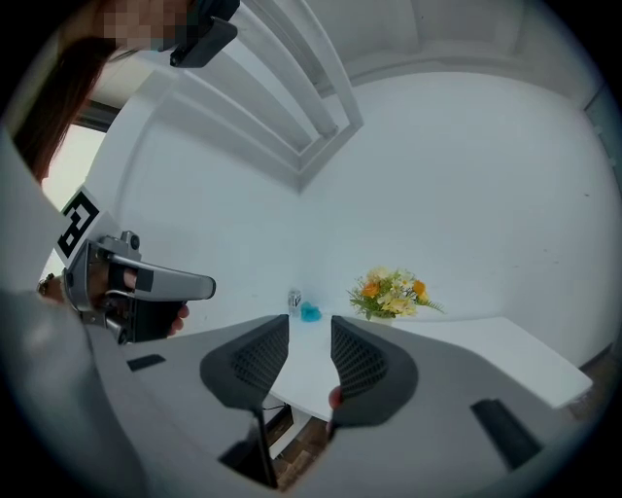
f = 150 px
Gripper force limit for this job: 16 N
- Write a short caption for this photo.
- Gripper facing a white table with a floral bouquet
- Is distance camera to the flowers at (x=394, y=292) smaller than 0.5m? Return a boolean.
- True
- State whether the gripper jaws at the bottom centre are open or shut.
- Open
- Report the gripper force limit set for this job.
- The gripper force limit for this job is 16 N.
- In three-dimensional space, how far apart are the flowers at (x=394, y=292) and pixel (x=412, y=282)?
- 0.044m or so.
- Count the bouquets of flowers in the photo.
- One
